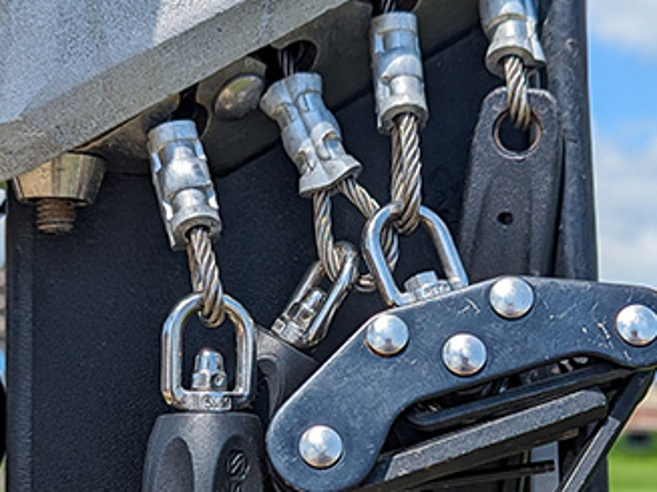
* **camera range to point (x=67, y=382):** 0.547 m
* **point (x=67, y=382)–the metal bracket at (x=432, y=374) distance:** 0.110 m
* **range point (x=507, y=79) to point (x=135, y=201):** 0.103 m
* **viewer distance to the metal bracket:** 0.486 m
